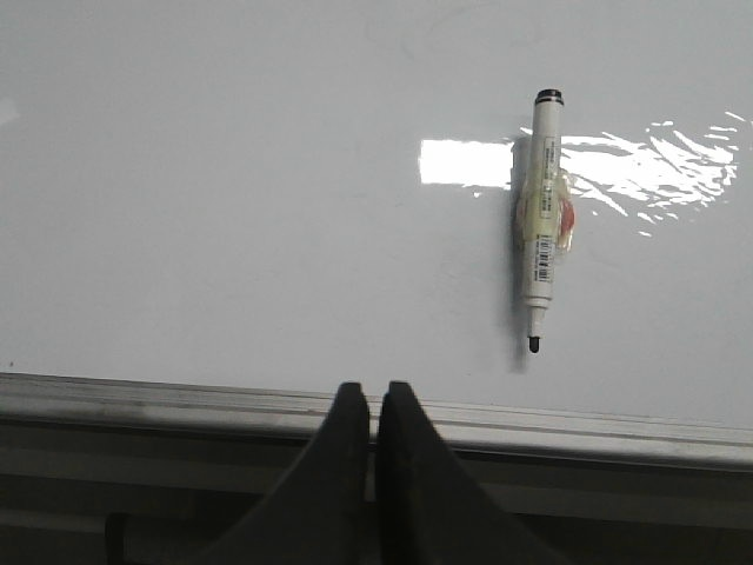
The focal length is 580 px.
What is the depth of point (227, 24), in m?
0.346
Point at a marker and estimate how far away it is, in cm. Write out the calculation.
Location: (539, 188)
Edge pixels: (537, 351), (544, 91)
Apparent size = sqrt((544 - 537)**2 + (351 - 91)**2) = 260 px
Real size ~ 13.5 cm
Distance from the camera = focal length * real size / apparent size = 580 * 13.5 / 260 = 30.1 cm
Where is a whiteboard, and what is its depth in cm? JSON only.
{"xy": [257, 194], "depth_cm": 31.5}
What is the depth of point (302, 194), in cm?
31.6
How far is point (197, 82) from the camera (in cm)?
33.3
